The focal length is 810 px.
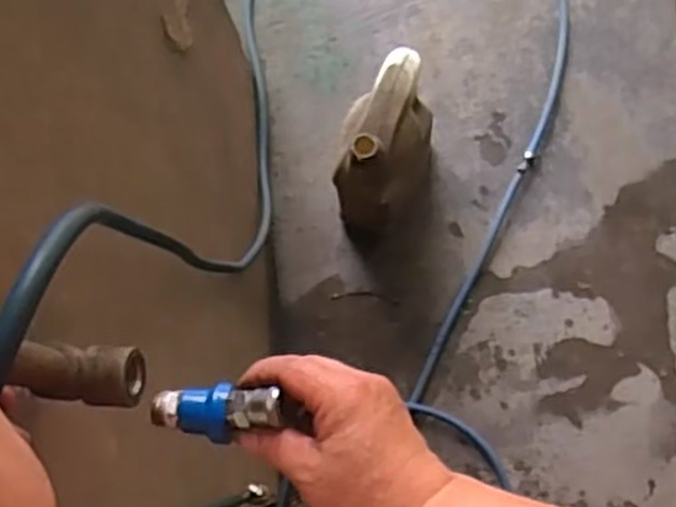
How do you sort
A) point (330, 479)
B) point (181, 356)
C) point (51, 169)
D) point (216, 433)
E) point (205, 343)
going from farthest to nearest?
point (205, 343)
point (181, 356)
point (51, 169)
point (216, 433)
point (330, 479)

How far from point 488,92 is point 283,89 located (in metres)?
0.374

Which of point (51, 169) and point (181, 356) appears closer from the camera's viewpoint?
point (51, 169)

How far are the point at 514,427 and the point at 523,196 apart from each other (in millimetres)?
399

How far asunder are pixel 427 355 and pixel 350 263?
20.9 centimetres

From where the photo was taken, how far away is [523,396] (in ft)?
4.383

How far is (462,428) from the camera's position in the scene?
1.323 meters

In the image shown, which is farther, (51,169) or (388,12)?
(388,12)

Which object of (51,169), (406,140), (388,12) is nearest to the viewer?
(51,169)

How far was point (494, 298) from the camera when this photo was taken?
54.69 inches

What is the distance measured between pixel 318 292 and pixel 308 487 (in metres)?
1.001

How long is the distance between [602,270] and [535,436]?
0.308 metres

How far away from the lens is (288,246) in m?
1.455

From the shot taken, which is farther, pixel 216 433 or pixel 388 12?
pixel 388 12

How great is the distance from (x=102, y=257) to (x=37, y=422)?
0.568ft

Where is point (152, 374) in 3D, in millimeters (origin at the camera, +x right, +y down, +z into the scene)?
(-174, 115, 764)

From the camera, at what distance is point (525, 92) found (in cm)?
147.2

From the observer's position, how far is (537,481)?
1.310m

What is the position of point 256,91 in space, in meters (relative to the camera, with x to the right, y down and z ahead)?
(-0.146, -0.294, 1.510)

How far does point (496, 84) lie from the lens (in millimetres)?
1484

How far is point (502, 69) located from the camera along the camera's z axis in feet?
4.881

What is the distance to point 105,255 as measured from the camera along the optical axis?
2.176 ft

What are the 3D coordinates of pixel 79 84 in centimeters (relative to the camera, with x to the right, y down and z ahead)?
(-20.3, -13.3, 65.9)
